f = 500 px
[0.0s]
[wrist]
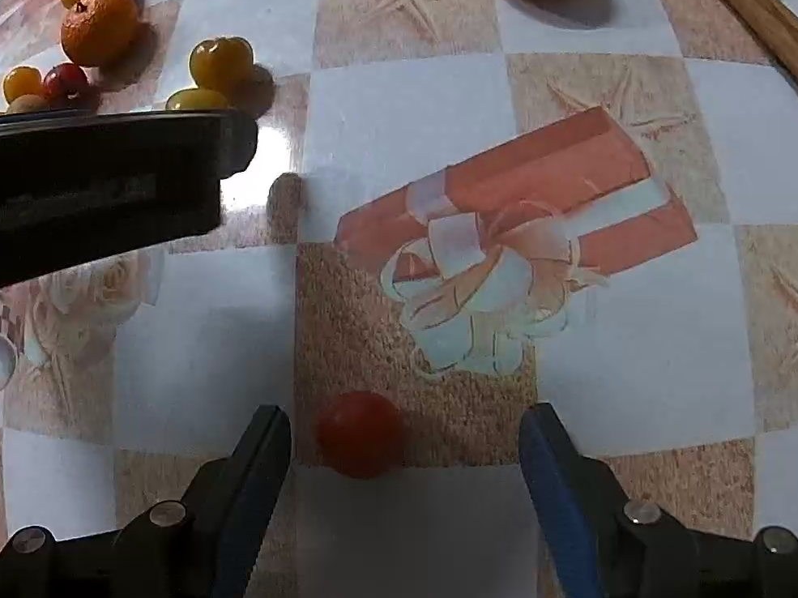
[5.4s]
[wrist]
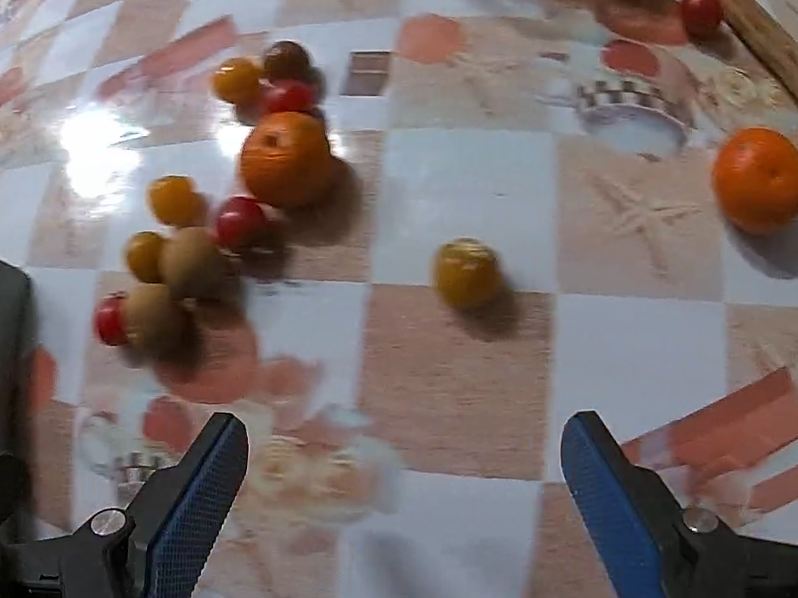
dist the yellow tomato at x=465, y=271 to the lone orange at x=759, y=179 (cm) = 10.8
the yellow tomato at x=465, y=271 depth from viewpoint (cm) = 15.4
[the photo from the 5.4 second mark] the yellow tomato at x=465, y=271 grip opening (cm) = 2.1
